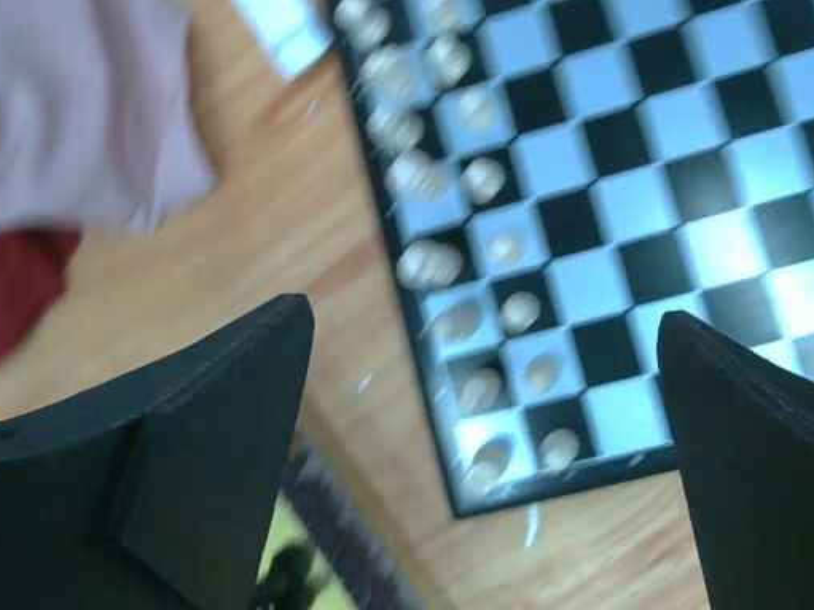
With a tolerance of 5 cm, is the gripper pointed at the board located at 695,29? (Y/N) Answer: N
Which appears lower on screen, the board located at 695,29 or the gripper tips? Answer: the gripper tips
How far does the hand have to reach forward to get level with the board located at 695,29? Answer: 20.9 cm
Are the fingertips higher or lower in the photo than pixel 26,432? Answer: higher
